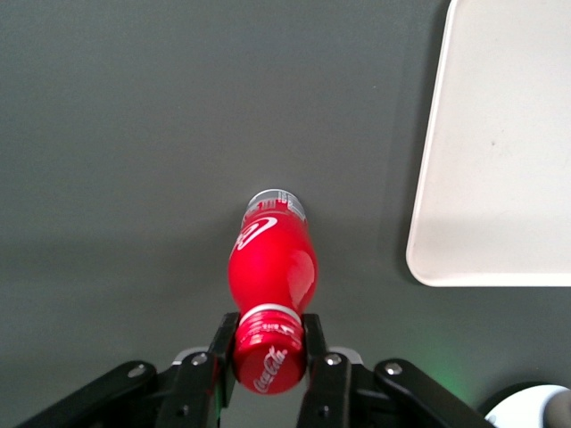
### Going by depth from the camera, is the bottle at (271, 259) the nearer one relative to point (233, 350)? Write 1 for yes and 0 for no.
0

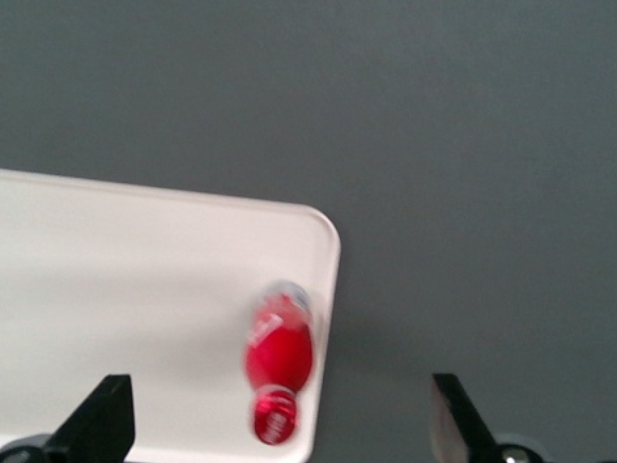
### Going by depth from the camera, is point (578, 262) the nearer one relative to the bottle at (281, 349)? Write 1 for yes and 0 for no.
0

